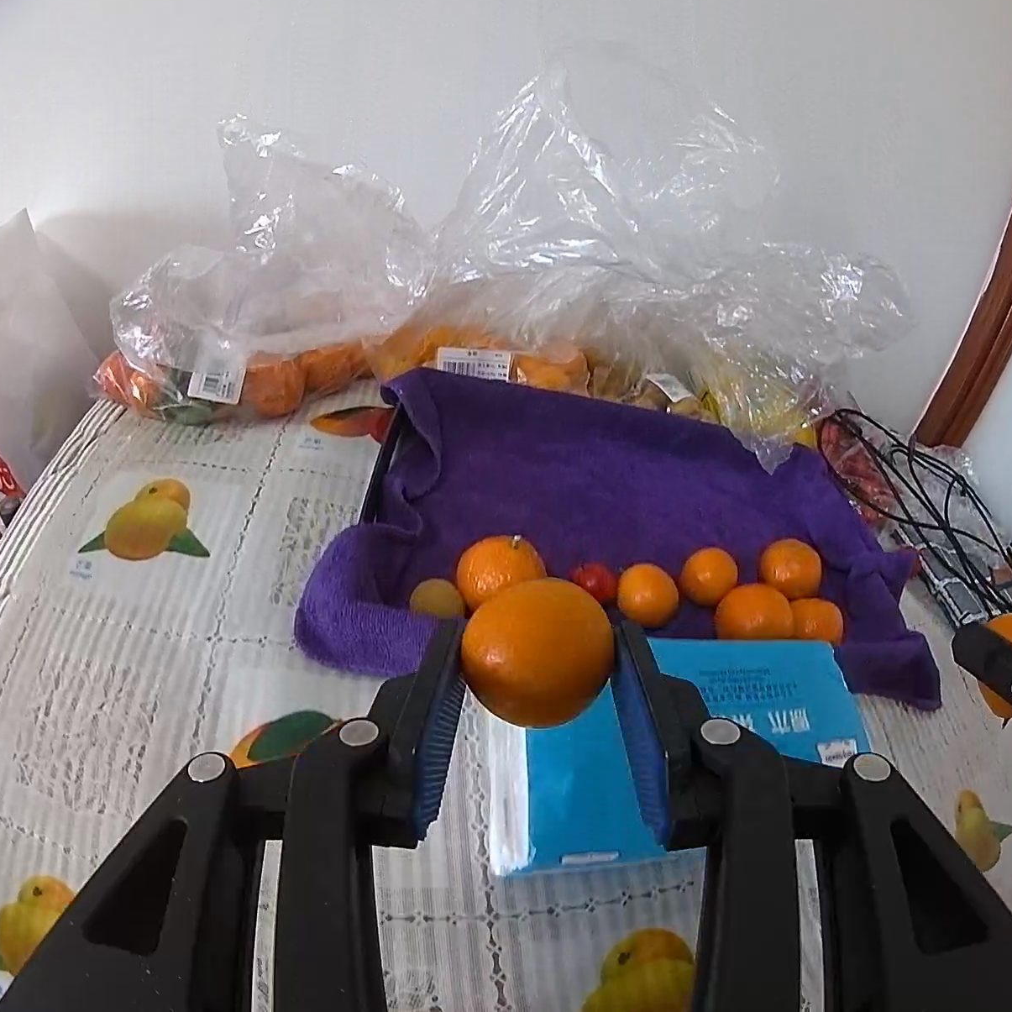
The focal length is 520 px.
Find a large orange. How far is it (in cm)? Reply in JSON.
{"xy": [538, 649], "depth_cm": 10.2}
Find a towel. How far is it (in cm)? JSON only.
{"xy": [609, 483], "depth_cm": 35.3}
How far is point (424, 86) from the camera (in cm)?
31.2
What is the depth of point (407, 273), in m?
0.249
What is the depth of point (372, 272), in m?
0.247
